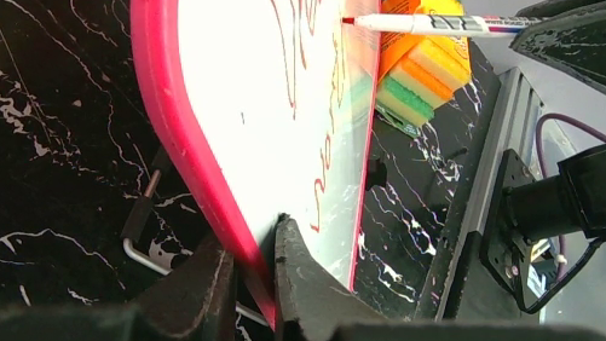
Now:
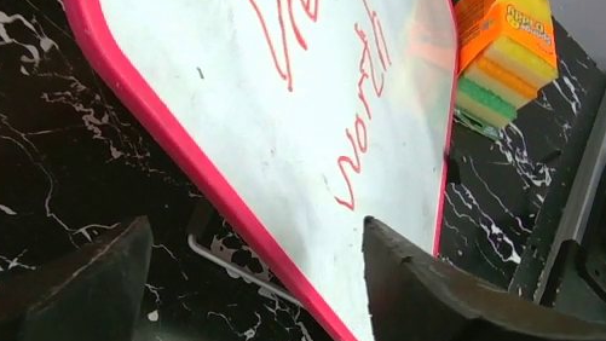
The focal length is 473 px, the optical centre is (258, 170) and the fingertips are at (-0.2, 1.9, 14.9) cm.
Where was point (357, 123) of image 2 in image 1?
[326, 141]
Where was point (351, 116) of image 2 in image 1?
[323, 134]
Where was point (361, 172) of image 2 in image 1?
[325, 191]
